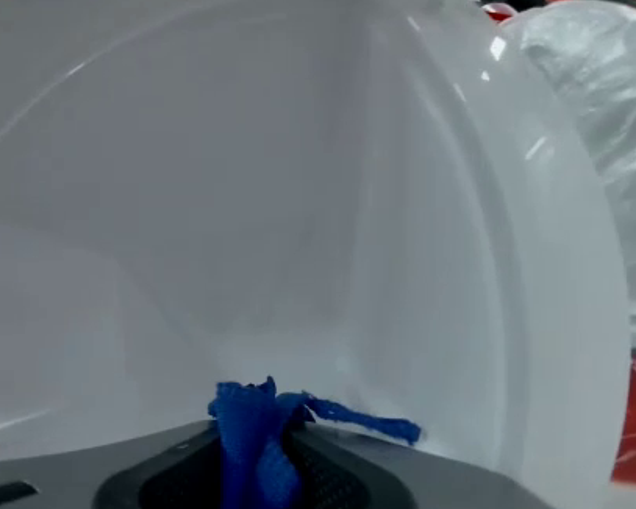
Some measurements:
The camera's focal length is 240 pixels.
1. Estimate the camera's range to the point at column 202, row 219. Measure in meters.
~0.194 m.
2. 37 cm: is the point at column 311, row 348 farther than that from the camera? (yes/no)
No.
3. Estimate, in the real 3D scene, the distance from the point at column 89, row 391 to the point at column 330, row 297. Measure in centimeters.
~28.1 cm.
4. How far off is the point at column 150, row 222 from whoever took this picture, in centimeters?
~19.2 cm.
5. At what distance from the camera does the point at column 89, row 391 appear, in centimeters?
~15.3 cm.
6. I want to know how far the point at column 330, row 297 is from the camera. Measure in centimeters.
~18.9 cm.
